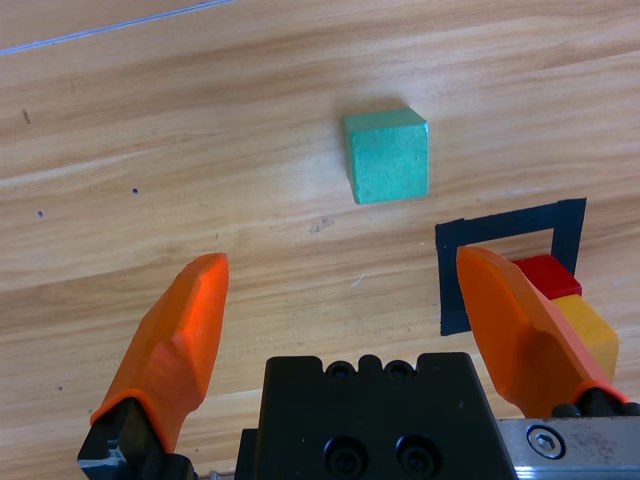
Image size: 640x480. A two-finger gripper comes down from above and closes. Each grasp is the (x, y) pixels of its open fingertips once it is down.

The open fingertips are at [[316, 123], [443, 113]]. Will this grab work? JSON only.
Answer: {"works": true}

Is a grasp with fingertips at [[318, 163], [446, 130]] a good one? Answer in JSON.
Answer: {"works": true}

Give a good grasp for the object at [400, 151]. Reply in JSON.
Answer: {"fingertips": [[328, 156], [433, 143]]}

